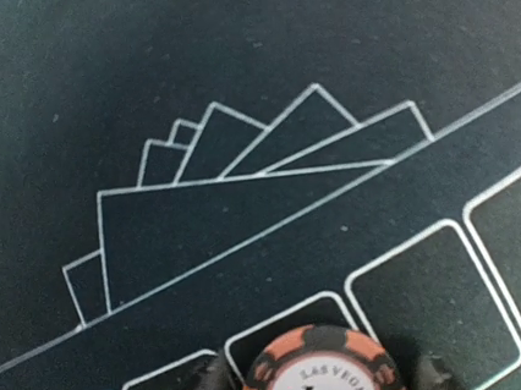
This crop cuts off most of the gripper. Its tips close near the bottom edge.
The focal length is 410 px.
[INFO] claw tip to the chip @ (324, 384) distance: 0.4 inches.
